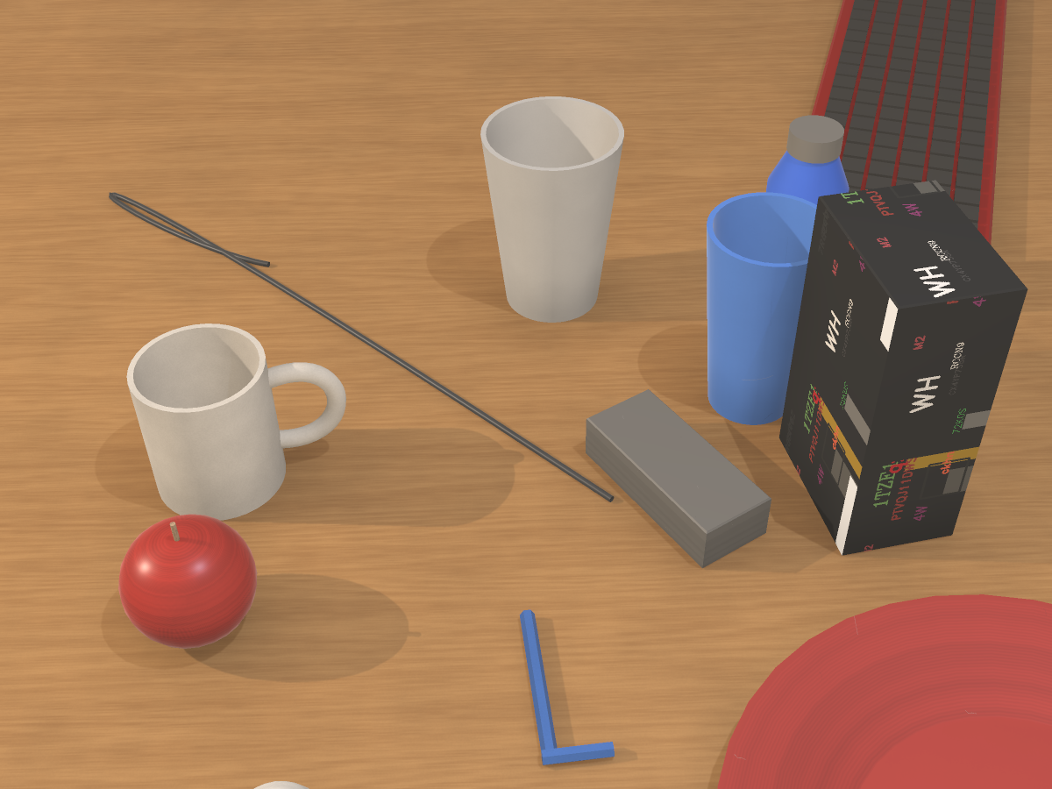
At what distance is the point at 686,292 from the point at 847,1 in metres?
0.408

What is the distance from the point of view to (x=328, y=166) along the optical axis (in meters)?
0.923

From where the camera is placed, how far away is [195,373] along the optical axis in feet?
2.250

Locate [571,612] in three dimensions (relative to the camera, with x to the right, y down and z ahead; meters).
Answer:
(0.022, 0.104, 0.624)

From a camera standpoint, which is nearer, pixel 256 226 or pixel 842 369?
pixel 842 369

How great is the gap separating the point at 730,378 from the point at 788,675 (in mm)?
184

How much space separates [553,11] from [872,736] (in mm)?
724

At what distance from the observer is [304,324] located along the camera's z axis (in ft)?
2.590

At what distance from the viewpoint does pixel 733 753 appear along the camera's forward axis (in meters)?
0.541

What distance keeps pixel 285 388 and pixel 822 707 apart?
350 millimetres

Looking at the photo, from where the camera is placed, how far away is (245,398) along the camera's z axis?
631 mm

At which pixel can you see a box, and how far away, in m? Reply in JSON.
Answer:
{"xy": [895, 362], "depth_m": 0.564}

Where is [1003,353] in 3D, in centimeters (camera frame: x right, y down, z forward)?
(21.1, -1.8, 57.6)

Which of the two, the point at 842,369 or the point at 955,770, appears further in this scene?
the point at 842,369

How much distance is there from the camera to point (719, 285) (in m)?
0.664

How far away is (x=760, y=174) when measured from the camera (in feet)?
2.978

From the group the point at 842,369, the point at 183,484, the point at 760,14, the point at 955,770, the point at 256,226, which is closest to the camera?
the point at 955,770

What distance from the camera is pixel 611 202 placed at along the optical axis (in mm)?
749
